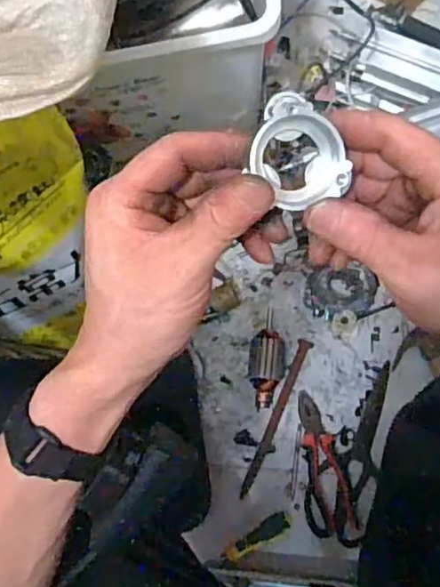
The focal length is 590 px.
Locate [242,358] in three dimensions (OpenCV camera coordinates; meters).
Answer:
(0.035, 0.102, 0.920)

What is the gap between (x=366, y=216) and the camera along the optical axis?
270 mm

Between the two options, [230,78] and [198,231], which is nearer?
[198,231]

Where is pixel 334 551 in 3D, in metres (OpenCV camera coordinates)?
(0.162, 0.363, 0.831)

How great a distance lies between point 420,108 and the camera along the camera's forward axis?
91.5 cm

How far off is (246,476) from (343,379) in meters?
0.204

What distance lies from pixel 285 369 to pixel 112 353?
2.061 ft

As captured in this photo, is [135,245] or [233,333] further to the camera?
[233,333]

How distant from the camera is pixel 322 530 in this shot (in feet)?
2.768

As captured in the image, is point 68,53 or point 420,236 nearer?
point 420,236

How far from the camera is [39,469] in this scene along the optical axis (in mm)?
318

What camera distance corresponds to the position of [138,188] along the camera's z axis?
275mm

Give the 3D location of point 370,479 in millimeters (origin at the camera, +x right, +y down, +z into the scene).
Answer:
(218, 269, 848)

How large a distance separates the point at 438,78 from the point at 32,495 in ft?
3.019

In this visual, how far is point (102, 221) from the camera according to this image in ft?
0.908

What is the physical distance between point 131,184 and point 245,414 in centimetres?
66.9

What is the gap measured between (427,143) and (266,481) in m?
0.700

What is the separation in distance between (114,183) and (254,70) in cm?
61.4

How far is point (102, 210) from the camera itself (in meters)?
0.276

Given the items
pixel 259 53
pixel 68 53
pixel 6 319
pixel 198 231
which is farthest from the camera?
pixel 259 53

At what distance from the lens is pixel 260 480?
0.873 meters

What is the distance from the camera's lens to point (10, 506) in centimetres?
32.7

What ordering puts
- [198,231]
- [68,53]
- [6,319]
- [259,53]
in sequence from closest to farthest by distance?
[198,231]
[68,53]
[6,319]
[259,53]
